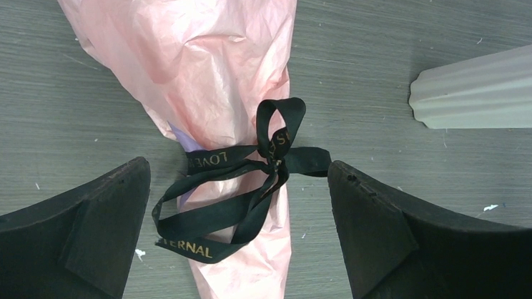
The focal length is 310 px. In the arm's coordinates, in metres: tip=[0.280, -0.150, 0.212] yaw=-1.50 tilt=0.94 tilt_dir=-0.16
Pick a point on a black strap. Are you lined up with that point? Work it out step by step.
Black strap: pixel (219, 164)
Going straight down, the gripper lands at: (194, 152)
Gap right in the image: about 0.021 m
Gap up in the image: about -0.012 m
Image right, in the arm's axes = (cos(yaw), sin(yaw)) = (cos(-1.50), sin(-1.50)) = (0.071, -0.997)
Image up, in the arm's axes = (-sin(yaw), cos(yaw)) = (0.997, 0.071)
Move = gap right * image right + gap up * image up = 0.021 * (0.071, -0.997) + (-0.012) * (0.997, 0.071) = (-0.010, -0.022) m
Target = tip + move = (0.280, -0.150) + (-0.010, -0.022) = (0.270, -0.172) m
Length of the move = sqrt((-0.010)^2 + (-0.022)^2) = 0.024 m
Lined up (within 0.02 m)? 0.024 >= 0.02, so no
